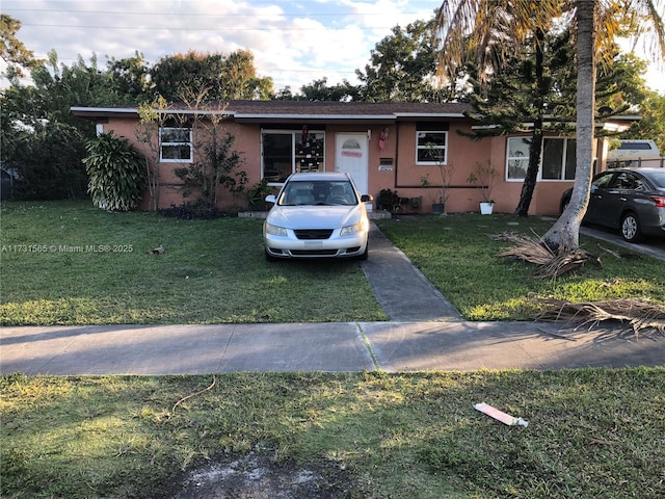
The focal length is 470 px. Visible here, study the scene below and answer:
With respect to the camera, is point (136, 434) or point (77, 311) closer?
point (136, 434)

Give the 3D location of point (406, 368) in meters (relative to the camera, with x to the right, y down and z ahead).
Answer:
(0.67, 1.07, 4.17)

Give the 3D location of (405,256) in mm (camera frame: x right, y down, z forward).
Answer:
(1398, 129, 8875)

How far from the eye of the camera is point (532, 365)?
426 cm

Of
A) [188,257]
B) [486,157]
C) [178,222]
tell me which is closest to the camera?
[188,257]

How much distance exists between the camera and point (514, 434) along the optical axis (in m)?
3.12

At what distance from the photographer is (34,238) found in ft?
33.5

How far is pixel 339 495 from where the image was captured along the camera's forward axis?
8.38ft

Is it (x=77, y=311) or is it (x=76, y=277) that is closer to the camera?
(x=77, y=311)

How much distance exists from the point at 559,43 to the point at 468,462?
12.1 metres

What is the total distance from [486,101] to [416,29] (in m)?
19.1

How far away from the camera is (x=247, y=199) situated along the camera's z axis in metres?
14.8

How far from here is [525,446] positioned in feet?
9.77

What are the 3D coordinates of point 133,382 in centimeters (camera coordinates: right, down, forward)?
(-166, 110, 388)

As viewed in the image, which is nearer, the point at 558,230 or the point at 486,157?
the point at 558,230

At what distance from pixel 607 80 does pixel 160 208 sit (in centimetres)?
1318

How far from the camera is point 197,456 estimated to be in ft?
9.51

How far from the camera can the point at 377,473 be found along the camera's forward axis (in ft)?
8.97

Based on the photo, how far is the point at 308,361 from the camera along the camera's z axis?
431 centimetres

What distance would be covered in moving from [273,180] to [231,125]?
221cm

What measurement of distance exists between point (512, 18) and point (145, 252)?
8296mm

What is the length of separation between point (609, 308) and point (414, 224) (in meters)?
7.66

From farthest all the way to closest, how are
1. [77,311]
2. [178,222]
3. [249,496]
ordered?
[178,222], [77,311], [249,496]
